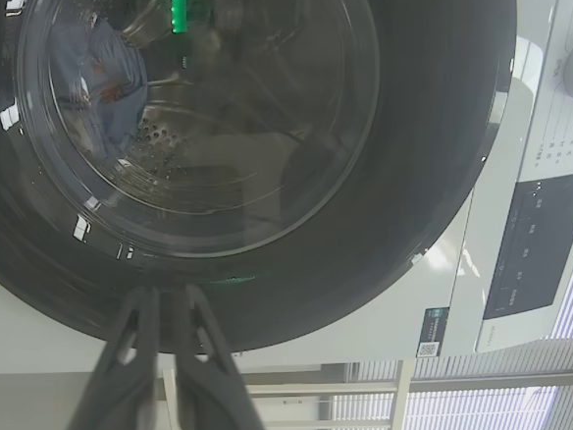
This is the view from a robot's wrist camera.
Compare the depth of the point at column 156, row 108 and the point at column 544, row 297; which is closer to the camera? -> The point at column 156, row 108
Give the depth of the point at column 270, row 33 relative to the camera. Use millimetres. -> Approx. 418 millimetres
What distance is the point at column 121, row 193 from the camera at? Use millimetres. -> Approx. 443 millimetres
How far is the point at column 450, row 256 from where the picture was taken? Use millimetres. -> Approx. 498 millimetres
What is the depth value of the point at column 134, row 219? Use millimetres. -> Approx. 450 millimetres
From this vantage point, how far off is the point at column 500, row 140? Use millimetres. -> Approx. 454 millimetres
